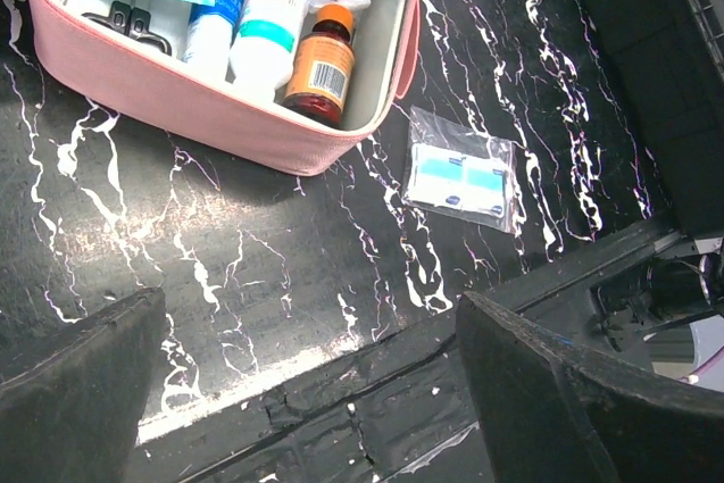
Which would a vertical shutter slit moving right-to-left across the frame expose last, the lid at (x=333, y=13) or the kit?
the kit

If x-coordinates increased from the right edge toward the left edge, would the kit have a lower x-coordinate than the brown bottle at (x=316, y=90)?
no

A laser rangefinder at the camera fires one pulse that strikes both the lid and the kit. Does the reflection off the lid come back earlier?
no

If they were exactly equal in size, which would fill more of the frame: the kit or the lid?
the kit

